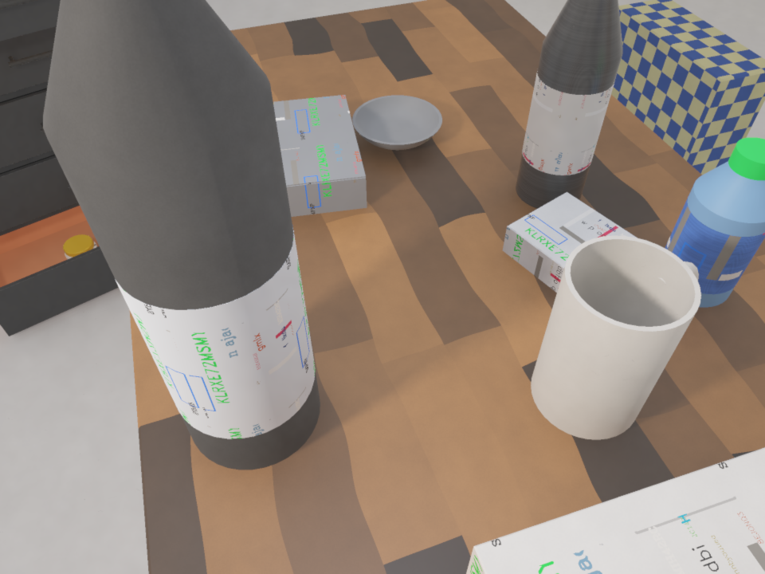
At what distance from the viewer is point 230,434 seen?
35.2 centimetres

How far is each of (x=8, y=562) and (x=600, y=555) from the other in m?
1.21

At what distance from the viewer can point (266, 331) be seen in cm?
30.2

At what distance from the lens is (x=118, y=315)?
1.53 metres

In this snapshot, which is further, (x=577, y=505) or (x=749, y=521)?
(x=577, y=505)

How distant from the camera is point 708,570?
28.2cm

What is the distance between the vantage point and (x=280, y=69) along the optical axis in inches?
28.68

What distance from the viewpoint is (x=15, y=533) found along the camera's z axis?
116.2 centimetres

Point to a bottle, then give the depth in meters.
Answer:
[723,221], 0.415 meters

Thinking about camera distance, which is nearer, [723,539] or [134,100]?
[134,100]

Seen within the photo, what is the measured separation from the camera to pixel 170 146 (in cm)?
21.4

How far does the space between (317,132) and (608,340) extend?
354mm

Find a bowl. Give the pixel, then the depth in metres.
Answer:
(397, 121), 0.644 metres

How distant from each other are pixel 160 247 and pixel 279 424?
0.15 meters

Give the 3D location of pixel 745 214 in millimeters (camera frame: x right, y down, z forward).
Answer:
(242, -48, 408)

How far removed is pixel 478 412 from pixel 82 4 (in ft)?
1.05

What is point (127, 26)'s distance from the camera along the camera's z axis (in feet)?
0.66

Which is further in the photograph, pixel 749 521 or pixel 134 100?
pixel 749 521

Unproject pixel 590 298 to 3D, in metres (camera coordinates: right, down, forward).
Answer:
(0.136, 0.008, 0.400)
